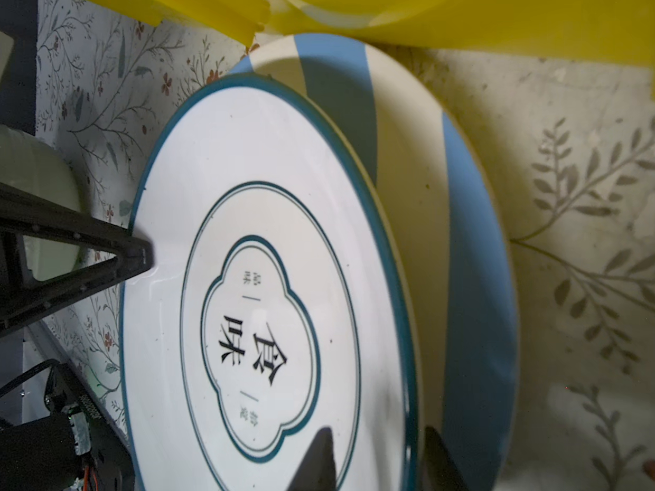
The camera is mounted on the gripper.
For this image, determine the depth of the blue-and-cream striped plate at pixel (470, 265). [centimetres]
9.5
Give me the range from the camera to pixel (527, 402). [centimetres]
9.6
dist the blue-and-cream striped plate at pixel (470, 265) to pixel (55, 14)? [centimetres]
52.8
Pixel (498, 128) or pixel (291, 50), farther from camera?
pixel (291, 50)
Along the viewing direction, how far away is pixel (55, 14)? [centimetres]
43.1
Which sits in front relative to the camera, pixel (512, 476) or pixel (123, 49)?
pixel (512, 476)
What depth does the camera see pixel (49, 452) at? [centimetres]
33.8
